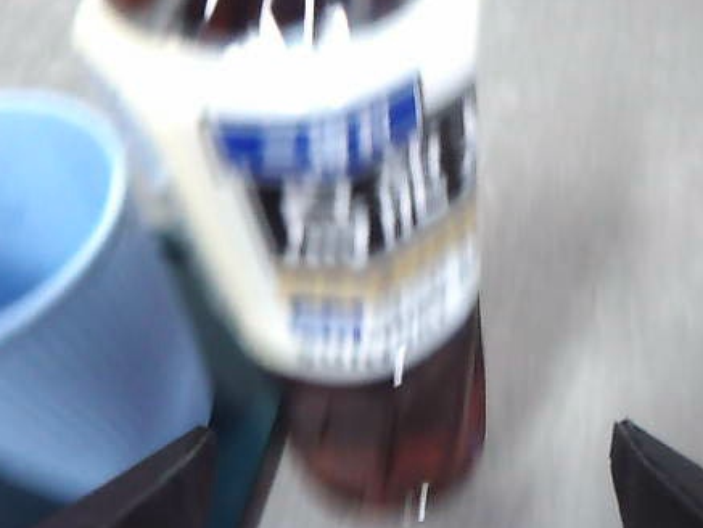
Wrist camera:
(1) Do you think point (243, 129) or point (435, 430) is closer to the camera?
Solution: point (243, 129)
(2) Which of the dark tea bottle @ (311, 198) and the blue cup @ (5, 295) is the camera farther from?
Solution: the blue cup
(3) Is the gap between the camera and point (576, 483) smaller than 0.3 metres?
Solution: yes
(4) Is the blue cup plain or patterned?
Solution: Plain
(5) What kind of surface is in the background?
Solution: A plain grey surface
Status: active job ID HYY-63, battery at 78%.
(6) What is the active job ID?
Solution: The active job ID is HYY-63.
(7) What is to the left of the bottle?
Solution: A blue cup is to the left of the bottle.
